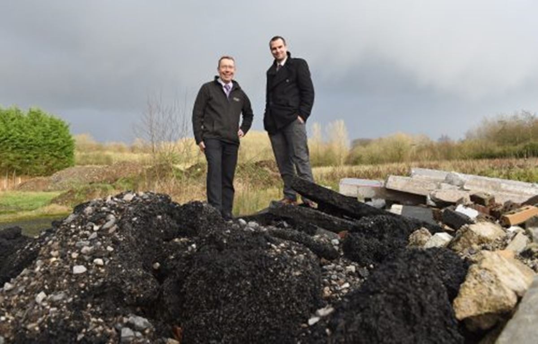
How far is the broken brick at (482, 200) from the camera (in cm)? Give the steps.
Edge pixels: (469, 196), (495, 201)
True size ≈ 34.7 cm
Apparent size = sqrt((495 - 469)^2 + (201 - 196)^2) = 26 px
Focal length ≈ 590 px
Distance = focal length * true size / apparent size = 590 * 34.7 / 26 = 787.4 cm
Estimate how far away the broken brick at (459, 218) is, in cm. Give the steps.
Edge pixels: (445, 208), (472, 223)
True size ≈ 32.9 cm
Apparent size = sqrt((472 - 445)^2 + (223 - 208)^2) = 31 px
Distance = focal length * true size / apparent size = 590 * 32.9 / 31 = 626.2 cm
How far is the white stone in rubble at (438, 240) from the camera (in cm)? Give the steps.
Edge pixels: (423, 246), (453, 237)
True size ≈ 26.3 cm
Apparent size = sqrt((453 - 423)^2 + (246 - 237)^2) = 31 px
Distance = focal length * true size / apparent size = 590 * 26.3 / 31 = 500.5 cm
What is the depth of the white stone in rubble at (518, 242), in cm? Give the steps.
Edge pixels: (524, 231), (508, 250)
True size ≈ 20.6 cm
Apparent size = sqrt((524 - 508)^2 + (250 - 231)^2) = 25 px
Distance = focal length * true size / apparent size = 590 * 20.6 / 25 = 486.2 cm
